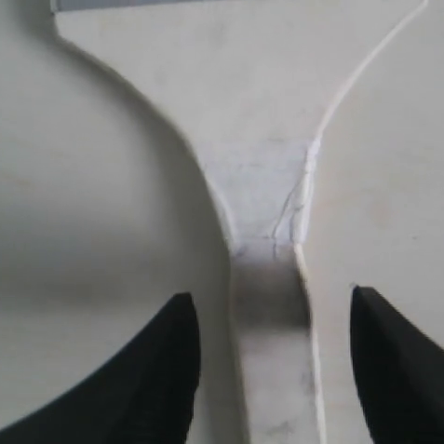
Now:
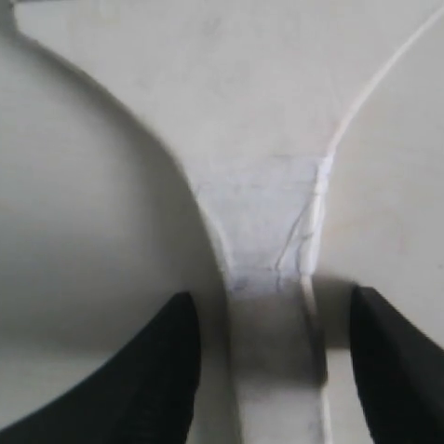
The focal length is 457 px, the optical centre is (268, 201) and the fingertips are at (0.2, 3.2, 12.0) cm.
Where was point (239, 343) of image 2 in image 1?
[241, 304]
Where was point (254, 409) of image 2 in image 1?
[254, 360]
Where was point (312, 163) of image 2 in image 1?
[302, 145]
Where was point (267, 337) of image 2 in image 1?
[265, 297]
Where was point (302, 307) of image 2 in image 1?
[295, 271]
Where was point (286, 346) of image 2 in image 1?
[281, 305]
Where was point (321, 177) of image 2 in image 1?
[310, 157]
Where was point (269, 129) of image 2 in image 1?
[266, 116]
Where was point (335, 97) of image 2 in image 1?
[321, 89]
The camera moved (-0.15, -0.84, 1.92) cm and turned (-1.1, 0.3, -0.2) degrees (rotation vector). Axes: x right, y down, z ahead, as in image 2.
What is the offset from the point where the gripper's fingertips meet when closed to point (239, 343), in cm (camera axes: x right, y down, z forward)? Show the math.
In image 1: (241, 304)
Lens distortion: small
Corrected for the turn = (241, 304) rotated by (1.1, -0.3, 0.2) degrees = (238, 295)
Parallax in y = 295 - 343 = -48 px
Pixels from centre = 295 - 201 = 94 px
Depth = (focal length * move down - pixels from centre * move ahead) / parallax = (457 * (-0.84) - 94 * 1.92) / (-48) = (-383.88 - 180.48) / (-48) = -564.36 / (-48) = 11.8 cm
Right of the camera = (x - centre x) * depth / focal length = (239 - 268) * 11.8 / 457 = -0.7 cm
Down from the camera = (y - centre y) * depth / focal length = (343 - 201) * 11.8 / 457 = 3.7 cm
Offset = (right, down, depth) - fingertips = (-0.7, 3.7, 11.8) - (0.2, 3.2, 12.0) = (-0.9, 0.5, -0.2) cm
Would closing now pinch that exact spot? yes
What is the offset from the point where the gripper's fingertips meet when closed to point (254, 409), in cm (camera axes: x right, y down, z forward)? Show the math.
In image 1: (254, 360)
Lens distortion: small
Corrected for the turn = (254, 360) rotated by (1.1, -0.3, 0.2) degrees = (251, 350)
Parallax in y = 350 - 409 = -59 px
Pixels from centre = 350 - 201 = 149 px
Depth = (focal length * move down - pixels from centre * move ahead) / parallax = (457 * (-0.84) - 149 * 1.92) / (-59) = (-383.88 - 286.08) / (-59) = -669.96 / (-59) = 11.4 cm
Right of the camera = (x - centre x) * depth / focal length = (254 - 268) * 11.4 / 457 = -0.3 cm
Down from the camera = (y - centre y) * depth / focal length = (409 - 201) * 11.4 / 457 = 5.2 cm
Offset = (right, down, depth) - fingertips = (-0.3, 5.2, 11.4) - (0.2, 3.2, 12.0) = (-0.5, 2.0, -0.6) cm
Would closing now pinch that exact spot? maybe
